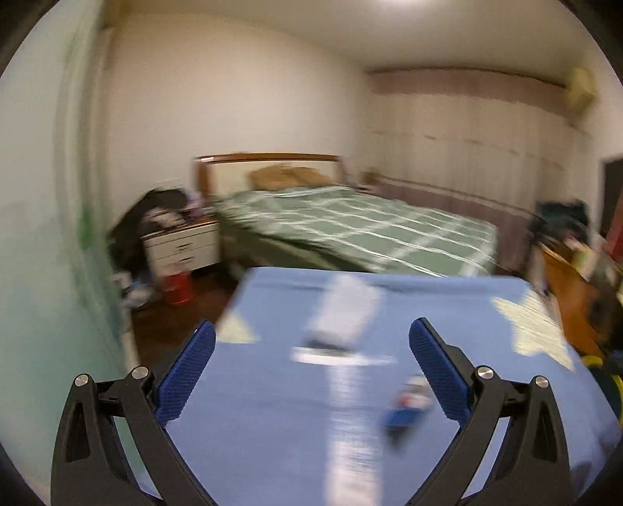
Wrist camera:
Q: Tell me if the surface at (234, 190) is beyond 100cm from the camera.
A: Yes.
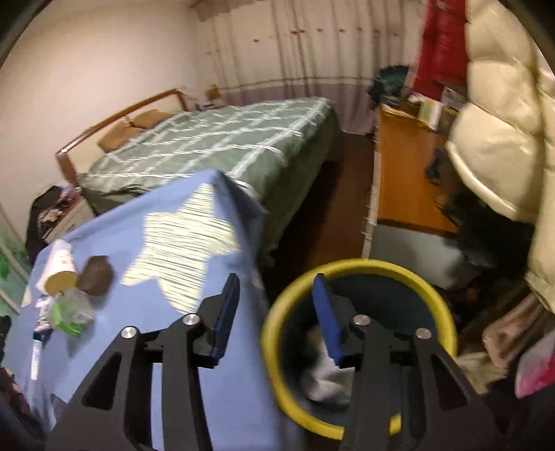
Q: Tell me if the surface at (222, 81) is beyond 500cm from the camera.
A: No.
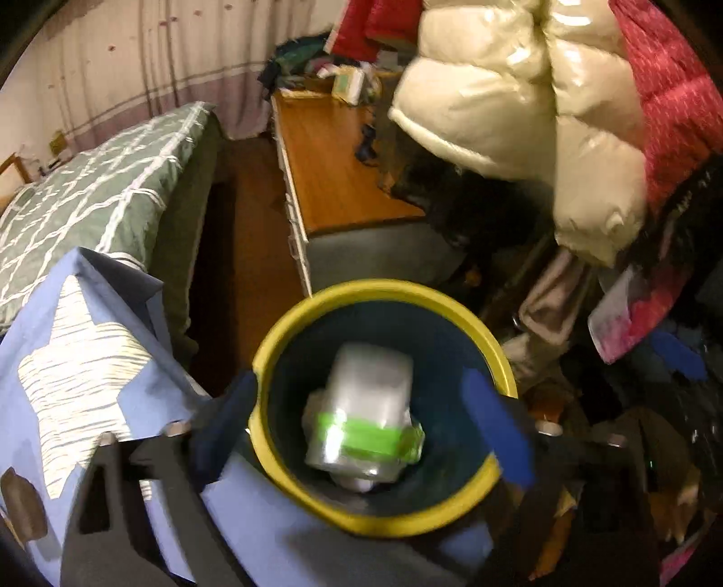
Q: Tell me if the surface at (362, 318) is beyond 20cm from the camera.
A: Yes.
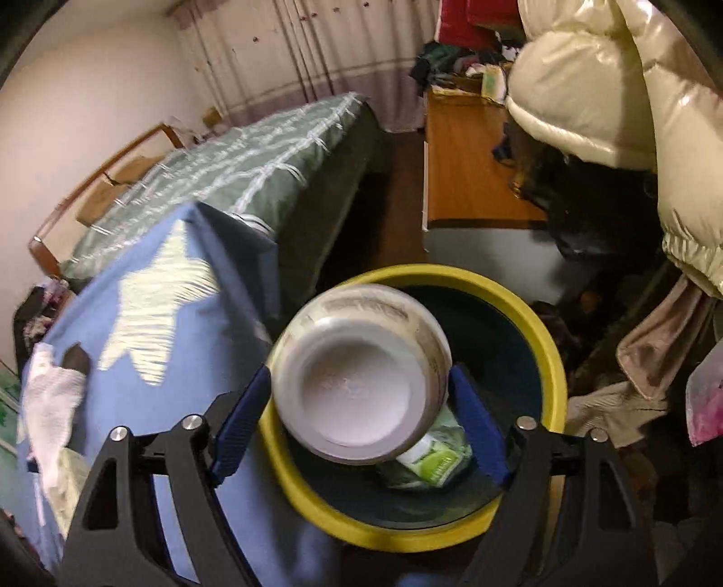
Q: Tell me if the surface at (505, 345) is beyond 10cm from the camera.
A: Yes.
